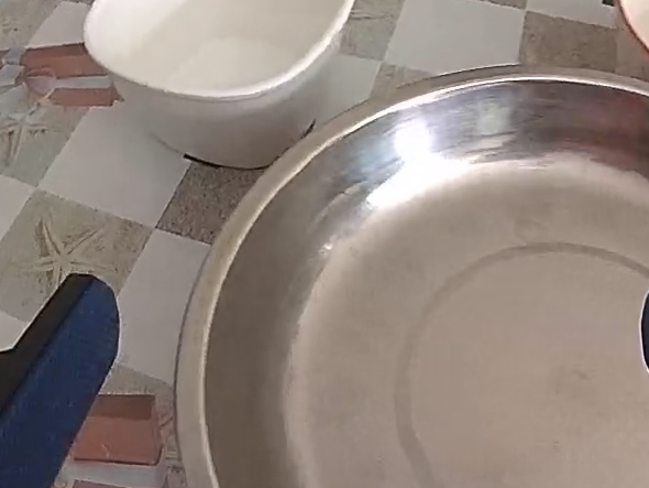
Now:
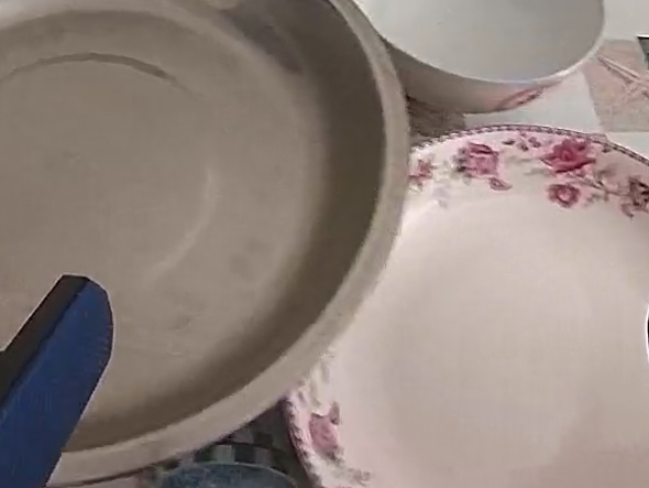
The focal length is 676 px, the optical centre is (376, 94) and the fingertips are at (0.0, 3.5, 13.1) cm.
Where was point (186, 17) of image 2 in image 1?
out of view
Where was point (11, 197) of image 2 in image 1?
[517, 414]
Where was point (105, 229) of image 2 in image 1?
[621, 470]
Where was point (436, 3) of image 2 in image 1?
out of view
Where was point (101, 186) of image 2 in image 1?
[618, 417]
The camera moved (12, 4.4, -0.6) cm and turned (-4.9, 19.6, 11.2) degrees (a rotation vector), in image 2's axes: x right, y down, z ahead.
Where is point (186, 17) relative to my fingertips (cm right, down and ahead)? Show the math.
Same point in image 1: out of view, so can't triangulate
Estimated depth ~ 27.7 cm
Right of the camera ~ -8.0 cm
Down from the camera ~ -3.3 cm
From the fingertips = (right, down, depth) - fingertips = (-8.0, -3.3, 27.7) - (0.0, 3.5, 13.1) = (-8.0, -6.8, 14.6) cm
Between the fingers? no
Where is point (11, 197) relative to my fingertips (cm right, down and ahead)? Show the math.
Same point in image 1: (517, 414)
Lens distortion: too large to triangulate
Estimated depth ~ 21.2 cm
Right of the camera ~ -12.9 cm
Down from the camera ~ 3.6 cm
From the fingertips = (right, down, depth) - fingertips = (-12.9, 3.6, 21.2) - (0.0, 3.5, 13.1) = (-12.9, 0.1, 8.1) cm
Between the fingers? no
